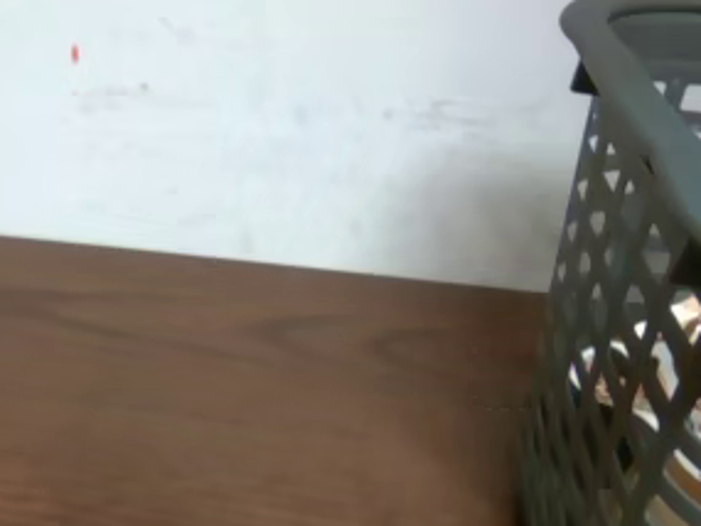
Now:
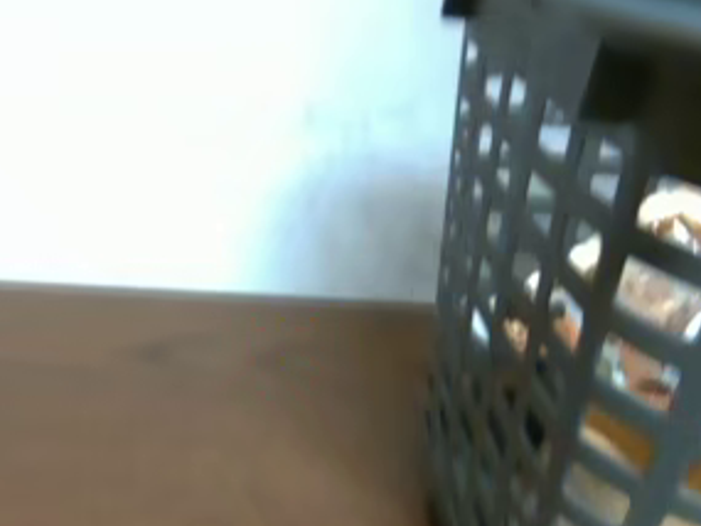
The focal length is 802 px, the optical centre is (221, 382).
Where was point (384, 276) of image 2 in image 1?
[496, 264]
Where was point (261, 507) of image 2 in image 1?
[363, 496]
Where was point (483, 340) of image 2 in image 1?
[577, 387]
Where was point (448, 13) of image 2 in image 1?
[576, 89]
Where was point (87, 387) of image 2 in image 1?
[211, 365]
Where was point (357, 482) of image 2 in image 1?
[451, 478]
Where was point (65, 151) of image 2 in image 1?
[200, 136]
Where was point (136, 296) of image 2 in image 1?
[257, 270]
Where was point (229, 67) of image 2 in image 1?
[362, 64]
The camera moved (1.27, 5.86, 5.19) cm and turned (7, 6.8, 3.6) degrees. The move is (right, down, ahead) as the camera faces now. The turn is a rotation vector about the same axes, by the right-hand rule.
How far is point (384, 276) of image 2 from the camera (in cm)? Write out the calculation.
Match in image 1: (496, 264)
Lens distortion: small
With the camera's turn undone = (496, 264) rotated by (-7, -6.8, -3.6) degrees = (386, 352)
Parallax in y = 352 − 276 = 76 px
Pixels from centre = 352 − 382 = -30 px
Depth = (focal length × move down − pixels from centre × move ahead) / parallax = (802 × 5.86 − (-30) × 5.19) / 76 = (4699.72 − (-155.7)) / 76 = 4855.42 / 76 = 63.9 cm
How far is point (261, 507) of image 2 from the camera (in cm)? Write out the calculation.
Match in image 1: (363, 496)
Lens distortion: small
With the camera's turn undone = (363, 496) rotated by (-7, -6.8, -3.6) degrees = (279, 590)
Parallax in y = 590 − 507 = 83 px
Pixels from centre = 590 − 382 = 208 px
Depth = (focal length × move down − pixels from centre × move ahead) / parallax = (802 × 5.86 − 208 × 5.19) / 83 = (4699.72 − 1079.52) / 83 = 3620.2 / 83 = 43.6 cm
